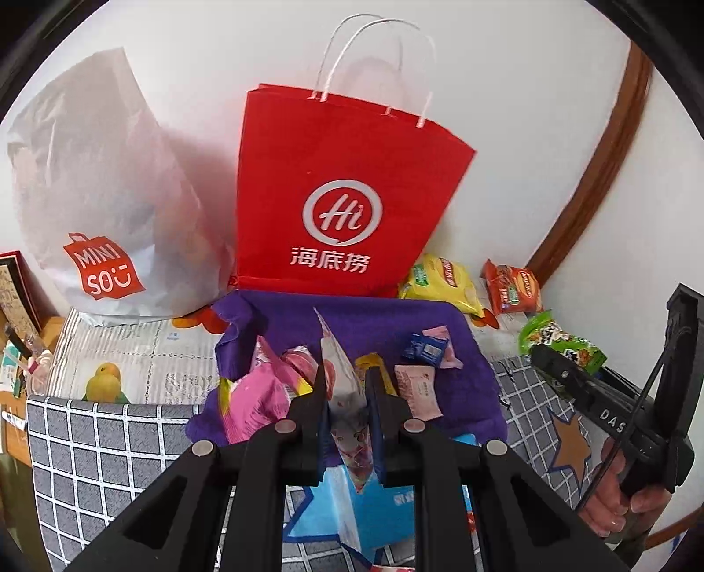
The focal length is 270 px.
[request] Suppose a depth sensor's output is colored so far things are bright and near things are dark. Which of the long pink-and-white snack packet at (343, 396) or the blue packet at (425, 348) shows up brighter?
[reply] the blue packet
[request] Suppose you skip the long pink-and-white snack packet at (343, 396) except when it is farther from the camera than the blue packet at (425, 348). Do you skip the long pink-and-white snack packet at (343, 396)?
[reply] yes
